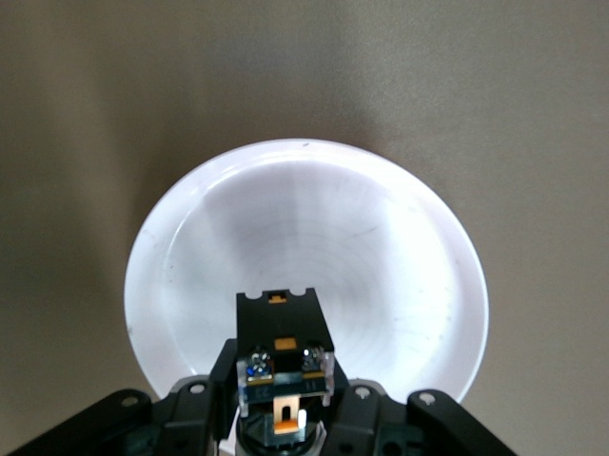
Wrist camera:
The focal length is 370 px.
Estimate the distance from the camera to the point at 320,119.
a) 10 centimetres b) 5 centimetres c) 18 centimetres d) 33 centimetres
c

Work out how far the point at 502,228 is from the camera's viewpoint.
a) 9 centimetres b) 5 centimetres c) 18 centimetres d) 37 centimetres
c

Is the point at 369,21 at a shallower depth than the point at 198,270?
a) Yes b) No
a

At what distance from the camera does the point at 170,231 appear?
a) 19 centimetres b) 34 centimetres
a

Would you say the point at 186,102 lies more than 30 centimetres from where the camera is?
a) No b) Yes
a

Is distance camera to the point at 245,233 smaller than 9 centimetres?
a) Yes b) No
b

